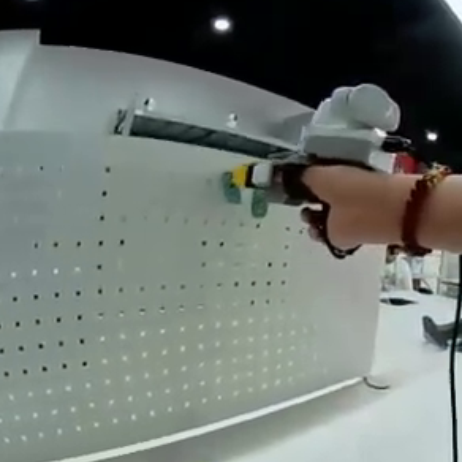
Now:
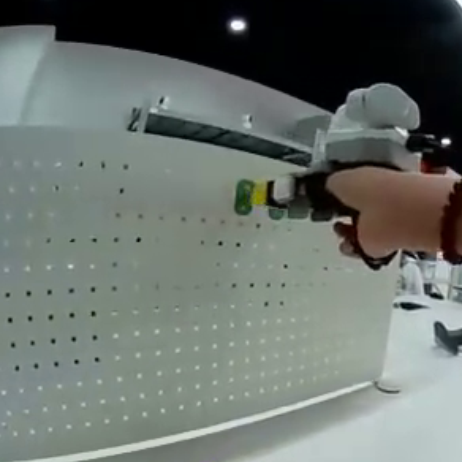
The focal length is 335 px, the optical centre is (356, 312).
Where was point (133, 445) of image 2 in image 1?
[124, 448]
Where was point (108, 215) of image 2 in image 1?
[92, 218]
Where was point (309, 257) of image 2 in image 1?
[293, 254]
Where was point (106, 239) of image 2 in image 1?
[91, 242]
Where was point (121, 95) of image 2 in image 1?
[106, 98]
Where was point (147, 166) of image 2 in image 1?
[131, 168]
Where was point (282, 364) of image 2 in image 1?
[270, 363]
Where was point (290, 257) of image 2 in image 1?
[274, 255]
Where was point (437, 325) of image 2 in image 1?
[425, 319]
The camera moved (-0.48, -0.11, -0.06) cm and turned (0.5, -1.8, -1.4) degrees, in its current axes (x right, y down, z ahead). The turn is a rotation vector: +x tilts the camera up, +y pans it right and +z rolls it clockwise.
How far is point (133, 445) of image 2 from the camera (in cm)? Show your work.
Match in image 1: (124, 448)
Lens distortion: too large to triangulate
Estimated depth: about 32.6 cm
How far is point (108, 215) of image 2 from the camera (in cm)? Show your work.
Match in image 1: (92, 218)
Lens distortion: too large to triangulate
Estimated depth: about 26.2 cm
